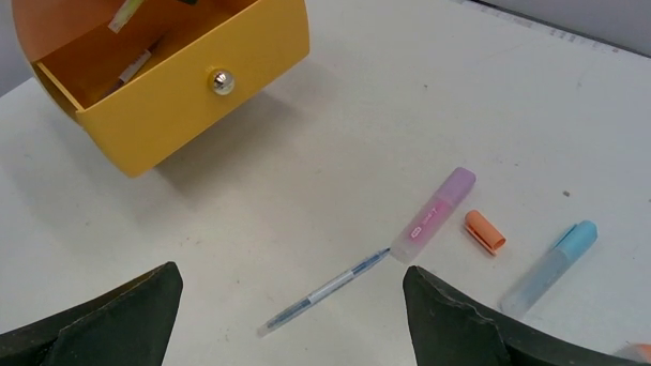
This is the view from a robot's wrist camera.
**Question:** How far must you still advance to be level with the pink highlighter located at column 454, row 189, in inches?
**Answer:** Around 8.3 inches to go.

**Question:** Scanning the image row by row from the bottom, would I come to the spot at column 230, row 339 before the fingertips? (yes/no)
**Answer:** Yes.

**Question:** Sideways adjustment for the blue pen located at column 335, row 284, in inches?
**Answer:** Probably 1.2 inches to the right.

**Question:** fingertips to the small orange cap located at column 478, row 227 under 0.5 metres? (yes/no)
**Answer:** Yes.

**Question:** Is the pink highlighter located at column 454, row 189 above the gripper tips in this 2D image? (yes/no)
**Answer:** Yes.

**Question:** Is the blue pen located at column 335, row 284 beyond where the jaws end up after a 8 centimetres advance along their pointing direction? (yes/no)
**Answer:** Yes.

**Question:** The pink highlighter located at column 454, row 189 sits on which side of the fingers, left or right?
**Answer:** Pretty sure it's right.

